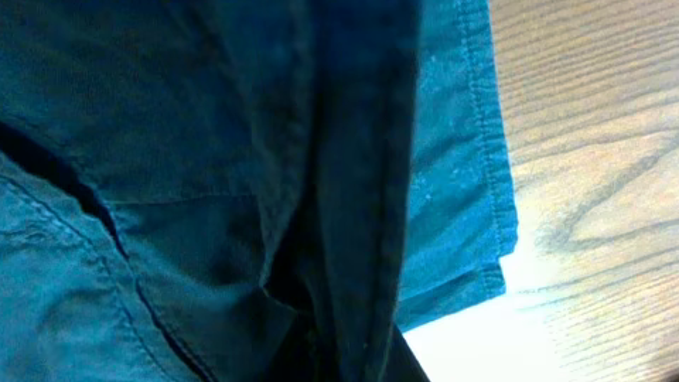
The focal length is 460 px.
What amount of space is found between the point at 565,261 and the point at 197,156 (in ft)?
0.74

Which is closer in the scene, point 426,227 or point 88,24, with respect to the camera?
point 88,24

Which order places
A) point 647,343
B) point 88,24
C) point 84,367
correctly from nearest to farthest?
1. point 88,24
2. point 84,367
3. point 647,343

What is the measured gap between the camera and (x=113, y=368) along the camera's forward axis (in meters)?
0.26

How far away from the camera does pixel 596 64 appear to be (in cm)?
23.5

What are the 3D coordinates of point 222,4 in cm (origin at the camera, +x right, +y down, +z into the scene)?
(-4.9, -7.8, 18.8)

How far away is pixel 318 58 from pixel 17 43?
12.8 centimetres

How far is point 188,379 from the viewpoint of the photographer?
0.26 metres

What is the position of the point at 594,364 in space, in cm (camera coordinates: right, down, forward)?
(17.8, 12.0, 32.1)

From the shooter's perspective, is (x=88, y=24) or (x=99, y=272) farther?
(x=99, y=272)

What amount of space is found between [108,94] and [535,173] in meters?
0.22

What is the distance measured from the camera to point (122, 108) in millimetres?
206

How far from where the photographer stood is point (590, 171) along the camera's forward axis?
0.26 meters

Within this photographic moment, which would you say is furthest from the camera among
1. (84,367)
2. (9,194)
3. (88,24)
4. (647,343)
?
(647,343)

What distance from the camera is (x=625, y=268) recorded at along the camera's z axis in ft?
0.96

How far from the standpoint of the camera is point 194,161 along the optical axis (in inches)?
8.54

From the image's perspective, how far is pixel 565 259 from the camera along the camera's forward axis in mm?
283

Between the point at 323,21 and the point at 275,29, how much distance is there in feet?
0.07

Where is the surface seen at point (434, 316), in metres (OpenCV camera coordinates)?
(0.058, 0.076, 0.281)

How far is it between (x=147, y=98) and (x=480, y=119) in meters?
0.16

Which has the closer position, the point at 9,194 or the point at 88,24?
the point at 88,24

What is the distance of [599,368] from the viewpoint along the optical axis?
1.061ft
